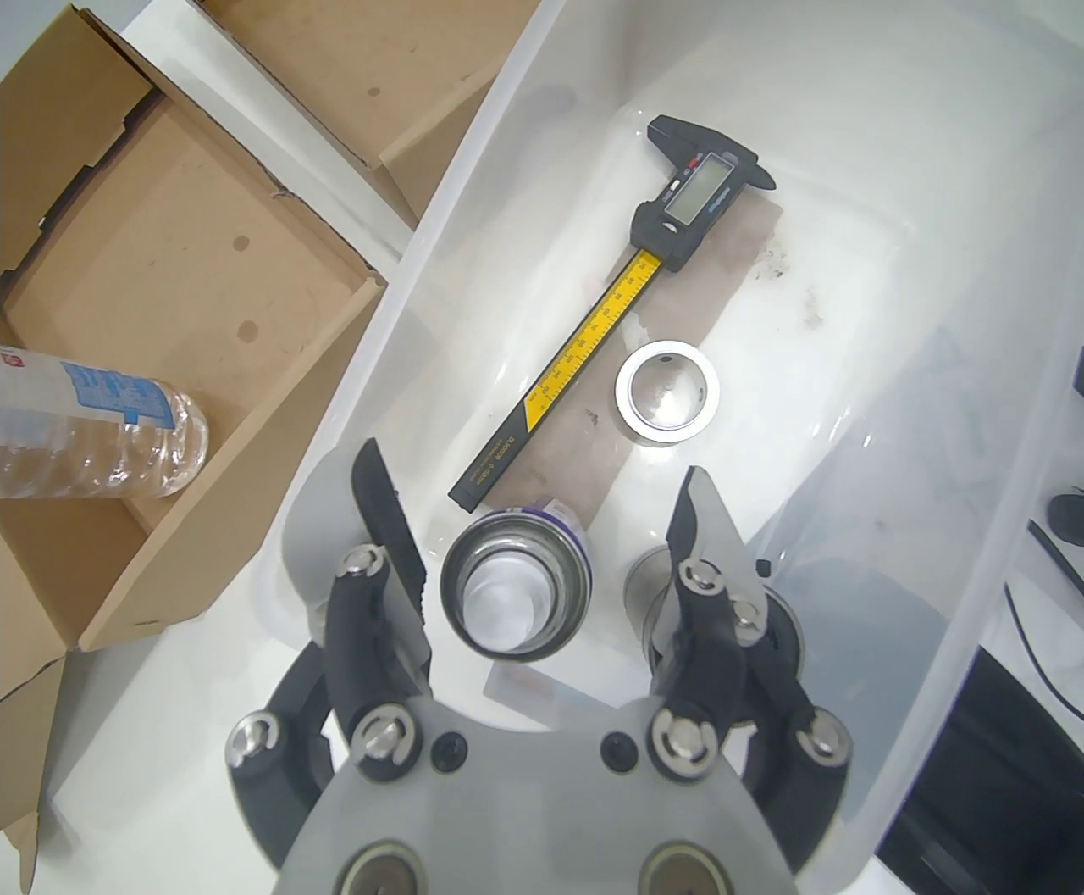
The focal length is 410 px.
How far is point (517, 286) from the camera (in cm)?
21.6
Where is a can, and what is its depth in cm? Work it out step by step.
Location: (517, 569)
Opposite edges: (500, 510), (534, 660)
Span in pixels = √((534 - 500)² + (660 - 510)²) = 154 px
Real span ≈ 4.1 cm
Distance from the camera = focal length × real span / span in pixels = 410 × 4.1 / 154 = 10.9 cm
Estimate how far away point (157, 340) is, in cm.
23.8
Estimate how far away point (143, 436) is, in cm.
19.3
